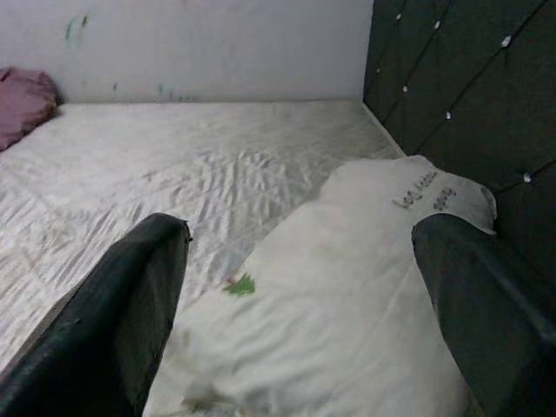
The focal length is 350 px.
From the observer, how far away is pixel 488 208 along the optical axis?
0.610 meters

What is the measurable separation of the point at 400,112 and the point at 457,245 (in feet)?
3.503

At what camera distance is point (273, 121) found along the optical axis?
127.5cm

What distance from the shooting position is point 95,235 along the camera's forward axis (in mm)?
742

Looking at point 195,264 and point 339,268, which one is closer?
point 339,268

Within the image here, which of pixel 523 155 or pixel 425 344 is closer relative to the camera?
pixel 425 344

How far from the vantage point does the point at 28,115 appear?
1.238m

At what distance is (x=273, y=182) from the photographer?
0.919m

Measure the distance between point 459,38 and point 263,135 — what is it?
0.616 m

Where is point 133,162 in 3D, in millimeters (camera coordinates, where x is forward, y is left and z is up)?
(1014, 412, 123)

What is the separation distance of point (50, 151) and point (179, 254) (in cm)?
120.9

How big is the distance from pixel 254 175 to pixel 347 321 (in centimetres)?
61.7

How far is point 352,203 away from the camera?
53.8cm

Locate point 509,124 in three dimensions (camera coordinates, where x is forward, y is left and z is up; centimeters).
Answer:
(61.4, -40.3, 14.1)

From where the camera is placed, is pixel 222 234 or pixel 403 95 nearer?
pixel 222 234

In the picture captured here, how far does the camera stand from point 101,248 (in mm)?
710

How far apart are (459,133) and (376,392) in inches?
24.42

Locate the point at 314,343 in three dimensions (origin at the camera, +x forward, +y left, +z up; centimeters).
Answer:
(37.0, -3.8, -14.4)

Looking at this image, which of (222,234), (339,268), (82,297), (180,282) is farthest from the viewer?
(222,234)

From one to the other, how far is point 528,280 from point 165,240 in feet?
0.251

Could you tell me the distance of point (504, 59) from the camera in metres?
0.622

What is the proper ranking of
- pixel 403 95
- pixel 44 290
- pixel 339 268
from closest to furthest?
pixel 339 268, pixel 44 290, pixel 403 95

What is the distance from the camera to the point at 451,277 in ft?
0.281
